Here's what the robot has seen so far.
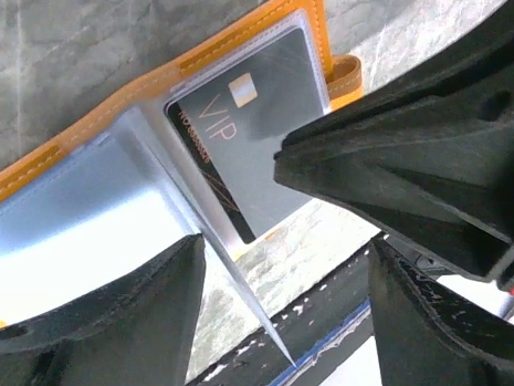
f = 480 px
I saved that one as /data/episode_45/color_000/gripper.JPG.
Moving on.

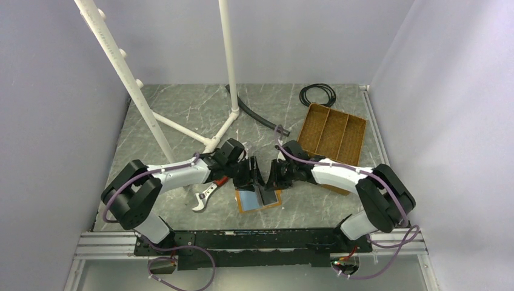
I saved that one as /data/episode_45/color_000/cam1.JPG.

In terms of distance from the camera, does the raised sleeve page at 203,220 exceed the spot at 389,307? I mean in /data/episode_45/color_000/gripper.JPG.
Yes
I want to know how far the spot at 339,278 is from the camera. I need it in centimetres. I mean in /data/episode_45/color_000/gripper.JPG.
31.1 centimeters
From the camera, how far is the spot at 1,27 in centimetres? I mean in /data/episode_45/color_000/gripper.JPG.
12.4 centimeters
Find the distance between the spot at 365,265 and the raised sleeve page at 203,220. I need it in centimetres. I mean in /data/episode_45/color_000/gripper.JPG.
16.6 centimeters
